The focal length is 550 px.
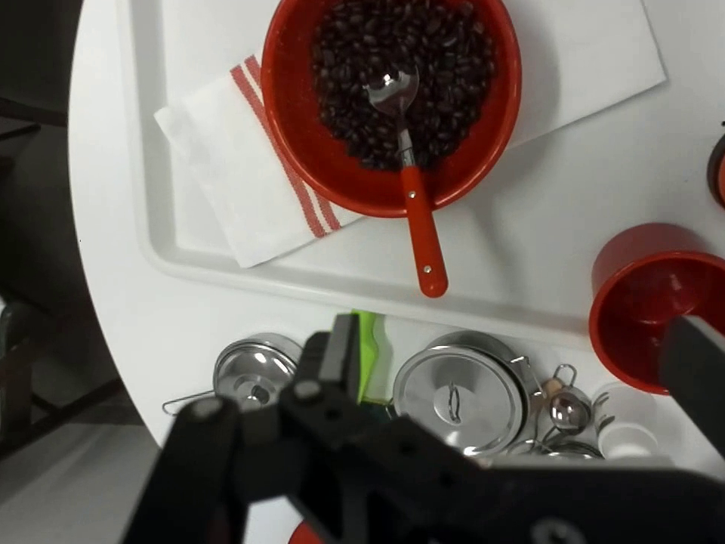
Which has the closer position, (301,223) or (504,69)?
(504,69)

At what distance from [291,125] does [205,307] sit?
21.5 centimetres

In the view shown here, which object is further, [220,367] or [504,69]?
[220,367]

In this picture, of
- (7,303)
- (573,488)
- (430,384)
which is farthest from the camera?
(7,303)

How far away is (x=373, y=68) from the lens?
369mm

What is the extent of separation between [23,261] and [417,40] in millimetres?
1695

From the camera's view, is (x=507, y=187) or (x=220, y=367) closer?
(x=507, y=187)

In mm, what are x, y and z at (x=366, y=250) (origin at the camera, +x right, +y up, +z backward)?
(4, 17, -437)

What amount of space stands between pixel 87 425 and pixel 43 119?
40.84 inches

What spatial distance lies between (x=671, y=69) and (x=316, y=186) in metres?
0.232

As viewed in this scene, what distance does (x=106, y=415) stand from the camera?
71.19 inches

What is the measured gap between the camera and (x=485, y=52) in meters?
0.333

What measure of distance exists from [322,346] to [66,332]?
1258mm

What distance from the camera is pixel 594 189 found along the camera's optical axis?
36.4 cm

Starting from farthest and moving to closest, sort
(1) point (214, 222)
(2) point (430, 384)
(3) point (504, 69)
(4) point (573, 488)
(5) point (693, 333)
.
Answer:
(1) point (214, 222) → (2) point (430, 384) → (3) point (504, 69) → (5) point (693, 333) → (4) point (573, 488)

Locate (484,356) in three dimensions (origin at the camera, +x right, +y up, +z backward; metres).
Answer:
(0.087, -0.060, -0.390)

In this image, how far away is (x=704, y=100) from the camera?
0.326 meters

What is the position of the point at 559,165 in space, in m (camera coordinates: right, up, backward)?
(0.134, 0.072, -0.366)

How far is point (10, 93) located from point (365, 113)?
4.680ft

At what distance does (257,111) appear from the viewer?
419mm

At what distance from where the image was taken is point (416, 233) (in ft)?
1.051

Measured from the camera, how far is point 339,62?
37.2 cm

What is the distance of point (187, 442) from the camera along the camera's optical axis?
9.9cm
